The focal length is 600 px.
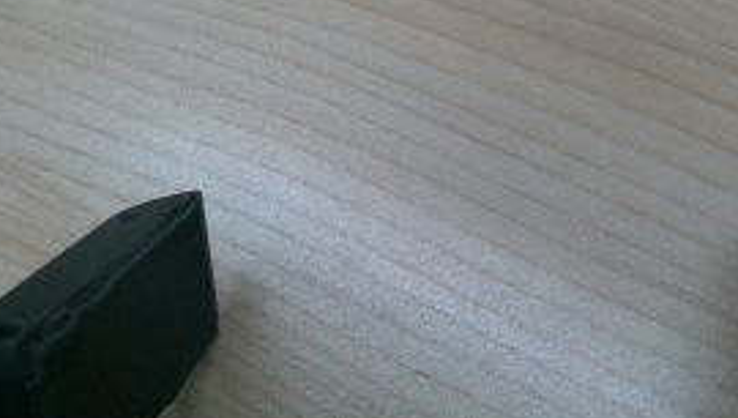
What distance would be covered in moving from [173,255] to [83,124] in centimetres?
6.1

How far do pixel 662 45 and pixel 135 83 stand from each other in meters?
0.109

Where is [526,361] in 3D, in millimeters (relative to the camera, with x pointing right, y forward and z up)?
(26, 96, -25)

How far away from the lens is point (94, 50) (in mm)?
131

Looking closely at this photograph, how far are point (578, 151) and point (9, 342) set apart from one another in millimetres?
90

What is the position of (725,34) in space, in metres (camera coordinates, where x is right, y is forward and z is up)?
(0.075, 0.114, 0.037)

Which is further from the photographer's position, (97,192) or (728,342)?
(97,192)

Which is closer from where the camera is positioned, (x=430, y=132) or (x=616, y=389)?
(x=616, y=389)

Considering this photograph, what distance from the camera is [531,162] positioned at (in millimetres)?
109

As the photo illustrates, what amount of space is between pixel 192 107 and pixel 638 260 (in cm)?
9.0

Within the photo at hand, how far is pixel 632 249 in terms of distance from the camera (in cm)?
10.0

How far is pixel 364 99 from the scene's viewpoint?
119 millimetres

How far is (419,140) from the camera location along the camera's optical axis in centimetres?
11.4

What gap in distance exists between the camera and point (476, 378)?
9.6cm

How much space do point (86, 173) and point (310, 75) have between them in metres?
0.046

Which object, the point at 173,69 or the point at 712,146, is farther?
the point at 173,69

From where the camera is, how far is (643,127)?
0.109 m

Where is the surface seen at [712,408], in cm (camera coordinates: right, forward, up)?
(5.4, 8.9, -3.2)

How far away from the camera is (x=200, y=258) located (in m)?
0.084

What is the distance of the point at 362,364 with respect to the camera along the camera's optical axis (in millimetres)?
100

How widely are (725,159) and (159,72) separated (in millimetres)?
114
